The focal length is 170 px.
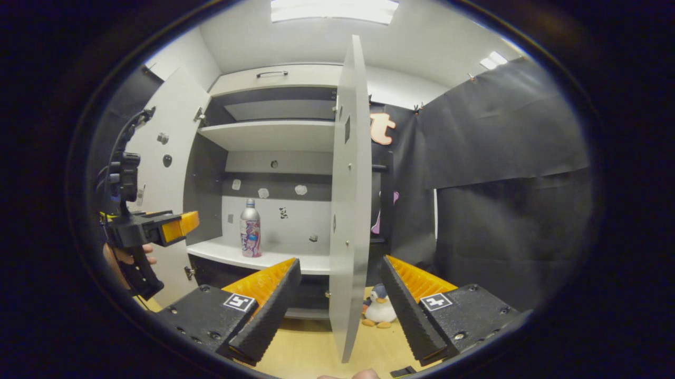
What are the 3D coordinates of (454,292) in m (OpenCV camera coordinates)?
(0.067, 0.065, 0.062)

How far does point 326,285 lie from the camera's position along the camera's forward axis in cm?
61.5

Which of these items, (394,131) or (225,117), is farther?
(394,131)

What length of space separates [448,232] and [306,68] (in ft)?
3.57

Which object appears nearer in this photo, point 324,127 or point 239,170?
point 324,127

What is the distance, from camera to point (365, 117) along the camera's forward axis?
0.16m

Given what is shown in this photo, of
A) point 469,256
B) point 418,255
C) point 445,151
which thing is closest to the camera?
point 469,256

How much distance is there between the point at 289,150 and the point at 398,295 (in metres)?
0.68

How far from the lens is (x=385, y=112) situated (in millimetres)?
1068

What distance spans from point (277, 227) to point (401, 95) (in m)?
1.49

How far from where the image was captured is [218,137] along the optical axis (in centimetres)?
47.4

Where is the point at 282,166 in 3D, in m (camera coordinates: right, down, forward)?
(-0.226, -0.124, 0.650)

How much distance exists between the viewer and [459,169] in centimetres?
69.1

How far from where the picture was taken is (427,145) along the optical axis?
0.98 m

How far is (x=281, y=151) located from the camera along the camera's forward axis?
0.66 meters

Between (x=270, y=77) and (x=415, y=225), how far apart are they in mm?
1160

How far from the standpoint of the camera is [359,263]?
143 mm

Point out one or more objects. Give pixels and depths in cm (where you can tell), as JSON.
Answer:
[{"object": "wooden floor", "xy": [316, 347]}, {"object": "bottle", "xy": [250, 230], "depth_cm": 42.0}, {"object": "toy penguin", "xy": [379, 310], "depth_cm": 45.2}]
